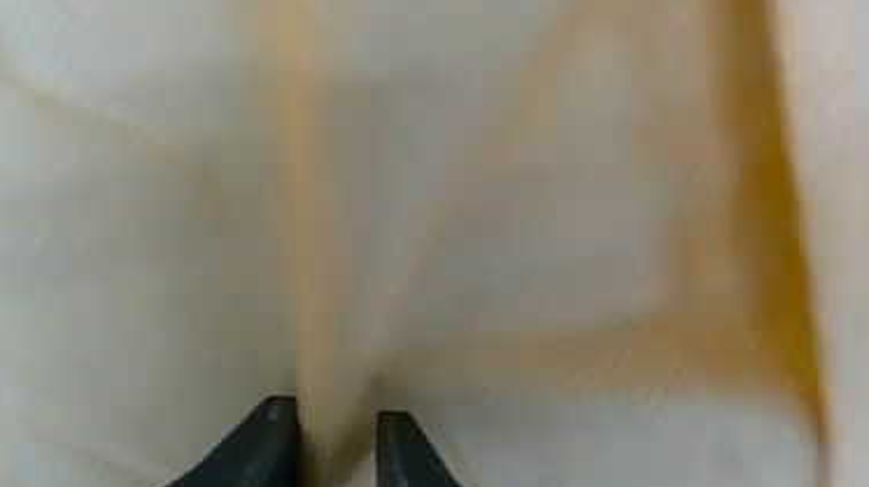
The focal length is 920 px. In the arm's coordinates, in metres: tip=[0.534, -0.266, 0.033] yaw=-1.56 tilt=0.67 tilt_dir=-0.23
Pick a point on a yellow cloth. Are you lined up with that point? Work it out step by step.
Yellow cloth: pixel (94, 101)
Going straight down, the gripper lands at: (333, 419)
Gap right in the image ≈ -0.033 m
Gap up in the image ≈ 0.050 m
Image right, in the arm's axes = (cos(yaw), sin(yaw)) = (cos(-1.56), sin(-1.56)) = (0.011, -1.000)
Image up, in the arm's axes = (-sin(yaw), cos(yaw)) = (1.000, 0.011)
Move = gap right * image right + gap up * image up = -0.033 * (0.011, -1.000) + 0.050 * (1.000, 0.011) = (0.050, 0.034) m
Goal = tip + move = (0.534, -0.266) + (0.050, 0.034) = (0.584, -0.232) m
Length of the move = sqrt(0.050^2 + 0.034^2) = 0.060 m
Lined up (within 0.02 m)? 0.060 >= 0.02, so no
